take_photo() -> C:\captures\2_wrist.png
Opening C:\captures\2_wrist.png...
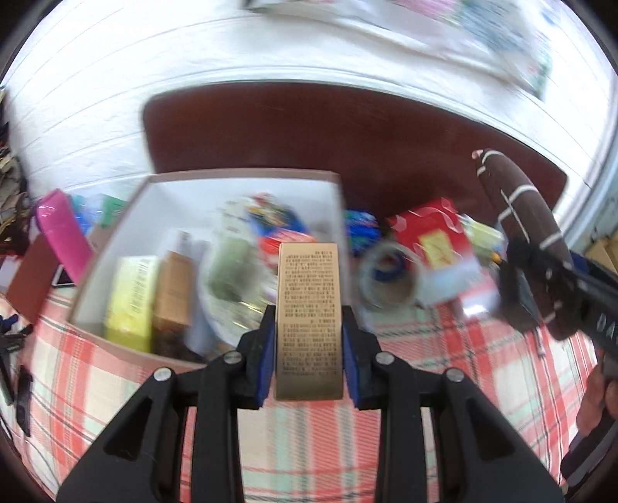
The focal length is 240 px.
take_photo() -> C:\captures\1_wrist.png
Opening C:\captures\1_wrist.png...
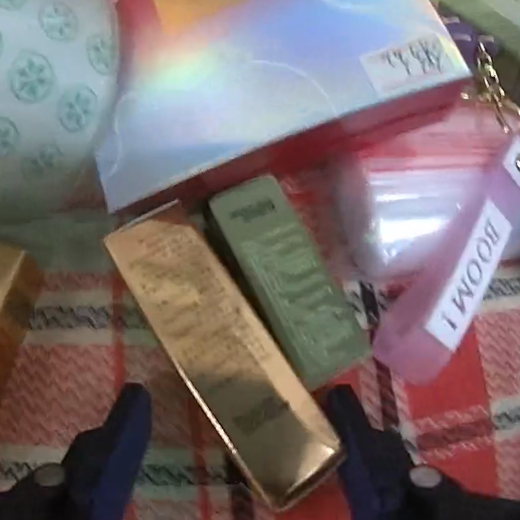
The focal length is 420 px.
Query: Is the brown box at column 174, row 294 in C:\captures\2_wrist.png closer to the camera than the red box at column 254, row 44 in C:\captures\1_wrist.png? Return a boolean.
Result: false
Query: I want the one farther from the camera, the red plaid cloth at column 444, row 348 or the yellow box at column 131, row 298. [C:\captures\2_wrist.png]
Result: the red plaid cloth
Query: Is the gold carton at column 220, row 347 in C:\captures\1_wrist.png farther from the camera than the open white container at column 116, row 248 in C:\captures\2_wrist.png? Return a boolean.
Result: false
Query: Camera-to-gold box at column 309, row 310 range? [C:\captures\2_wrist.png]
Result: about 10.8 centimeters
